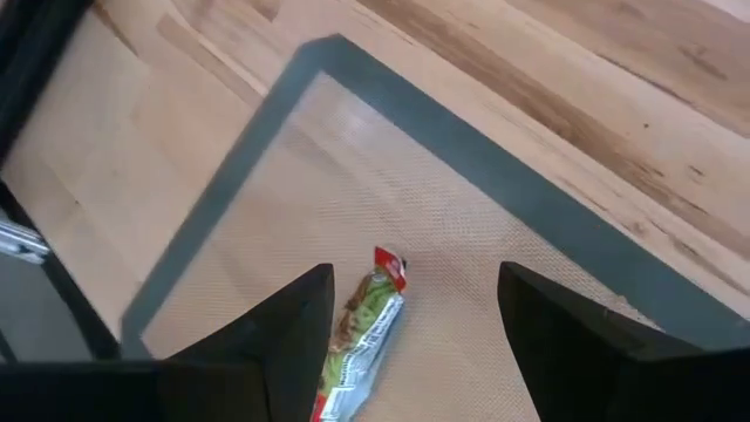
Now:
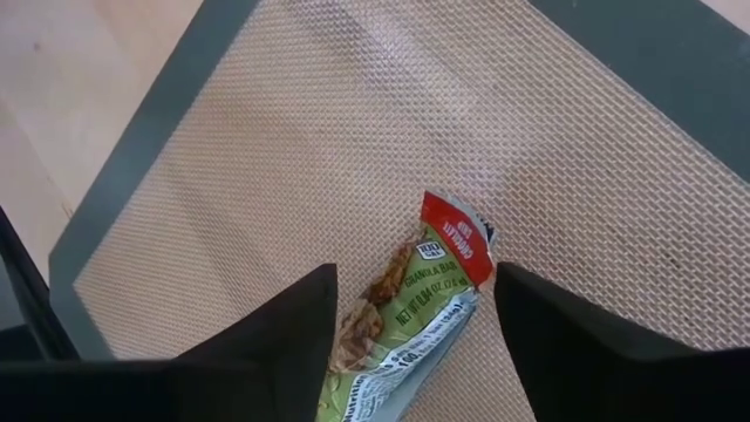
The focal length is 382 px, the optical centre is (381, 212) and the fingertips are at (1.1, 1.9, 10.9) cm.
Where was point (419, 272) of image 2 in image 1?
[372, 288]
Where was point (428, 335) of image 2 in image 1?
[380, 322]
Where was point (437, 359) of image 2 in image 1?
[389, 341]
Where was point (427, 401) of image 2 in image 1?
[388, 373]
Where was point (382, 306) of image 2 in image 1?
[355, 310]
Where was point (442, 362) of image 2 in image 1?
[393, 345]
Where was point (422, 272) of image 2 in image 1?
[374, 288]
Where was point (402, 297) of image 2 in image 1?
[364, 303]
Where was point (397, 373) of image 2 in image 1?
[368, 351]
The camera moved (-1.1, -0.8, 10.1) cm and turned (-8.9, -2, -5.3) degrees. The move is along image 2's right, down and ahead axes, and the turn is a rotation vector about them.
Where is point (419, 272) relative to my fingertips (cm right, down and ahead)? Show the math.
Same point in image 1: (372, 288)
Lens distortion: small
With the camera's turn undone = (372, 288) rotated by (8.9, 2, 5.3) degrees = (381, 227)
Shift in y = 227 - 272 = -45 px
Pixels from centre = 227 - 212 = 15 px
Depth = (focal length * move down - pixels from centre * move ahead) / shift = (382 * (-0.8) - 15 * 10.1) / (-45) = (-305.6 - 151.5) / (-45) = -457.1 / (-45) = 10.2 cm
Right of the camera = (x - centre x) * depth / focal length = (419 - 381) * 10.2 / 382 = 1.0 cm
Down from the camera = (y - centre y) * depth / focal length = (272 - 212) * 10.2 / 382 = 1.6 cm
From the fingertips = (right, down, depth) - fingertips = (1.0, 1.6, 10.2) - (1.1, 1.9, 10.9) = (-0.1, -0.3, -0.7) cm
Between the fingers? yes
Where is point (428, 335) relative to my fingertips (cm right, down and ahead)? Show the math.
Same point in image 1: (380, 322)
Lens distortion: small
With the camera's turn undone = (380, 322) rotated by (8.9, 2, 5.3) degrees = (386, 260)
Shift in y = 260 - 335 = -75 px
Pixels from centre = 260 - 212 = 48 px
Depth = (focal length * move down - pixels from centre * move ahead) / shift = (382 * (-0.8) - 48 * 10.1) / (-75) = (-305.6 - 484.8) / (-75) = -790.4 / (-75) = 10.5 cm
Right of the camera = (x - centre x) * depth / focal length = (428 - 381) * 10.5 / 382 = 1.3 cm
Down from the camera = (y - centre y) * depth / focal length = (335 - 212) * 10.5 / 382 = 3.4 cm
From the fingertips = (right, down, depth) - fingertips = (1.3, 3.4, 10.5) - (1.1, 1.9, 10.9) = (0.2, 1.5, -0.4) cm
Between the fingers? maybe
